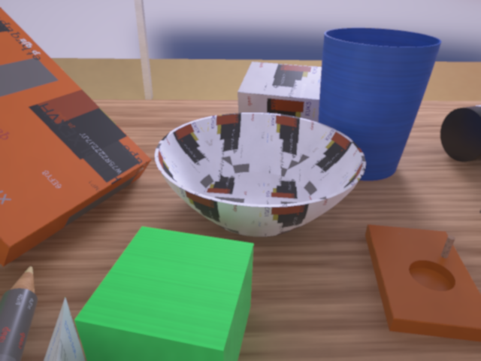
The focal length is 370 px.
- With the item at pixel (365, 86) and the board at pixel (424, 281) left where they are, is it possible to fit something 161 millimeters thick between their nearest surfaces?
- No
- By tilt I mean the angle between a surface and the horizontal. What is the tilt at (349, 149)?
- 69°
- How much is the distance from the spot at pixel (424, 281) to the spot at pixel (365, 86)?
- 154 millimeters
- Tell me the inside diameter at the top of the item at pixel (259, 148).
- 151 millimeters
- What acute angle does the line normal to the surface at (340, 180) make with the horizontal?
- 35°
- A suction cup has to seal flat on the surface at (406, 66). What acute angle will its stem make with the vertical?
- 88°
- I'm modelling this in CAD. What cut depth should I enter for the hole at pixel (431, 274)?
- 6 millimeters
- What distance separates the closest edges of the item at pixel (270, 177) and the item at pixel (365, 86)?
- 10 millimeters
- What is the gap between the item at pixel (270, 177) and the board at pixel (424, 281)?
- 28 millimeters
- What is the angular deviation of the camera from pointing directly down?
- 60°
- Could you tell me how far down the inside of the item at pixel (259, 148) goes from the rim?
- 45 millimeters
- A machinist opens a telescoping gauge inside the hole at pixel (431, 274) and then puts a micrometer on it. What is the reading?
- 26 millimeters
